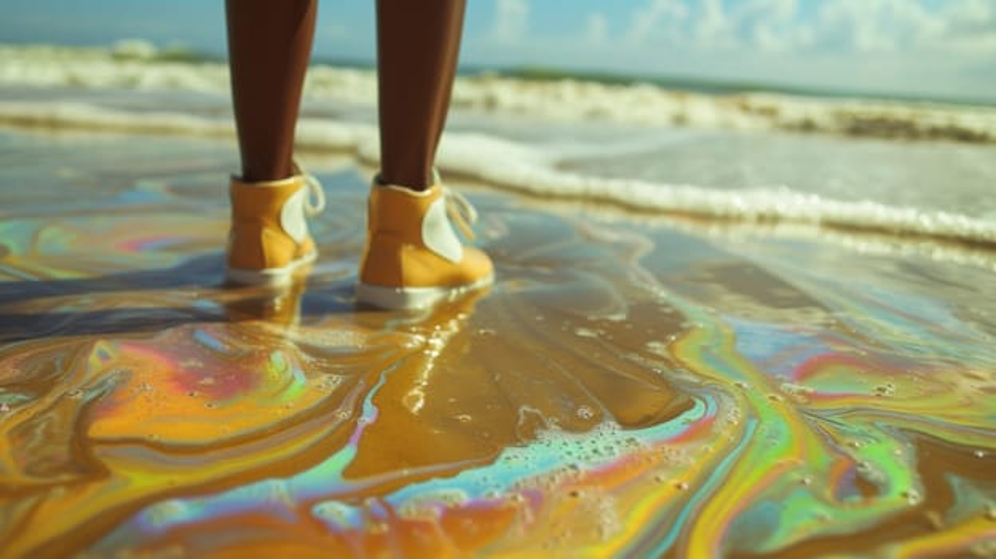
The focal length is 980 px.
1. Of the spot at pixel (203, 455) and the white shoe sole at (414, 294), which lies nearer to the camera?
The spot at pixel (203, 455).
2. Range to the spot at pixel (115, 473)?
About 0.850 m.
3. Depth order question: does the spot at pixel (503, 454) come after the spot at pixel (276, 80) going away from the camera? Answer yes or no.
No.
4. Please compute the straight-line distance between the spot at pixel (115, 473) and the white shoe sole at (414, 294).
About 0.499 m.
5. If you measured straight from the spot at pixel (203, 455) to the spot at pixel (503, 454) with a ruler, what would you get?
About 0.271 m.
